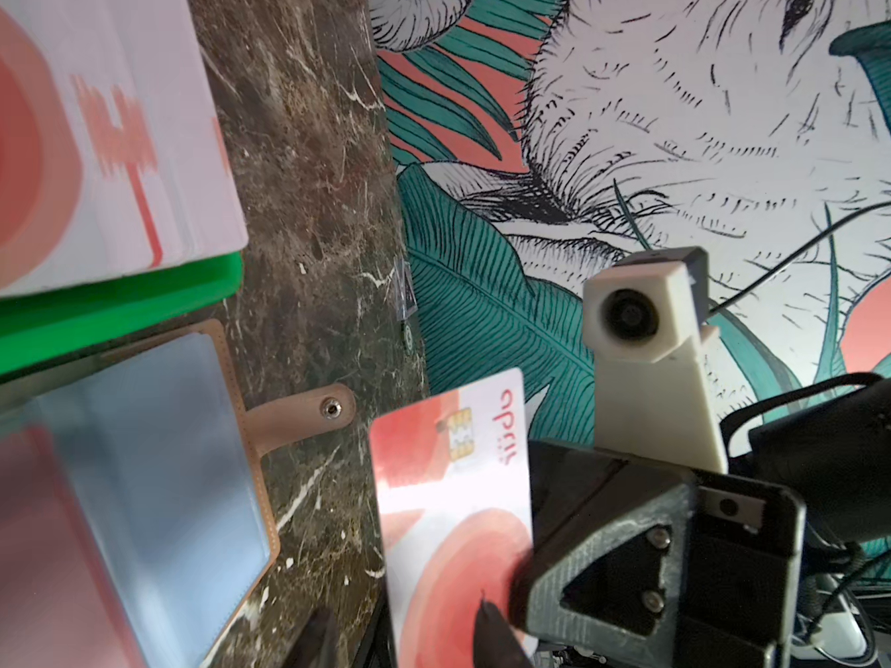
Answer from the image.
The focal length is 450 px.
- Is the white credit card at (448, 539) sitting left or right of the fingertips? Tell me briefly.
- Right!
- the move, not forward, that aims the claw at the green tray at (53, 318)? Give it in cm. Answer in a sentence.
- It needs 6.5 centimeters left and 5.9 centimeters up.
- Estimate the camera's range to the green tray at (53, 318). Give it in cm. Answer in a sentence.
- The depth is 8.4 centimeters.
